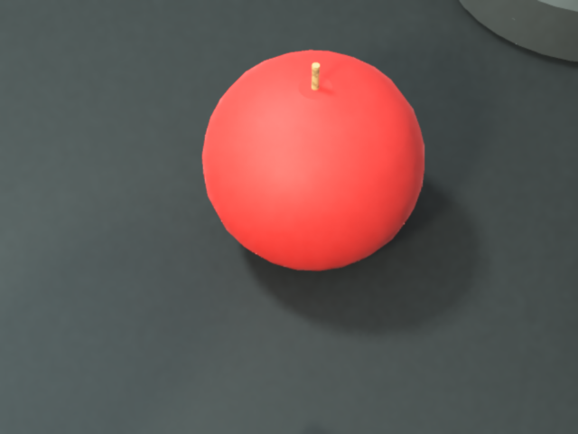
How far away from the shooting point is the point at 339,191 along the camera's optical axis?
0.38 metres

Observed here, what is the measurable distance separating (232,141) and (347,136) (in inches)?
1.54

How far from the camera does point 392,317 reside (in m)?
0.41

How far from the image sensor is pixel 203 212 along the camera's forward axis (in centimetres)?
44.4

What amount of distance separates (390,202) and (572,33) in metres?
0.15

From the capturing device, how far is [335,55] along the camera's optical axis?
0.40 m

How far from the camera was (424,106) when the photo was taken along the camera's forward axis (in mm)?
480

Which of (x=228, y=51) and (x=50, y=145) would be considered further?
(x=228, y=51)

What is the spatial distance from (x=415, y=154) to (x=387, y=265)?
0.05 m

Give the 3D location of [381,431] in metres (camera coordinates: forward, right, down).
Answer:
(0.384, 0.031, 0.072)

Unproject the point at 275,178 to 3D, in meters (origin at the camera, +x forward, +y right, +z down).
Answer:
(0.375, -0.005, -0.013)

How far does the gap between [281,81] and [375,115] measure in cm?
3.4

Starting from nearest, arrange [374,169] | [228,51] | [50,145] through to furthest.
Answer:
[374,169] < [50,145] < [228,51]

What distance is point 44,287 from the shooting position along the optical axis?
422 mm

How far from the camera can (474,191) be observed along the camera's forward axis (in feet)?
1.48

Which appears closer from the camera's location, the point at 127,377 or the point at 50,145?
the point at 127,377

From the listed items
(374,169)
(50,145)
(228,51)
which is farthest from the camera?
(228,51)

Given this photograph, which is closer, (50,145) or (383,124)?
(383,124)

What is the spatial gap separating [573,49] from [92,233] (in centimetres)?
21.6

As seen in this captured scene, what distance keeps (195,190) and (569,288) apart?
148mm

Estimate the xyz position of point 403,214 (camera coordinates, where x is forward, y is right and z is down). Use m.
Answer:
(0.396, 0.040, -0.001)

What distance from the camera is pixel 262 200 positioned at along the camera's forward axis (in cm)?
37.9

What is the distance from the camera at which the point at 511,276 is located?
42.5cm
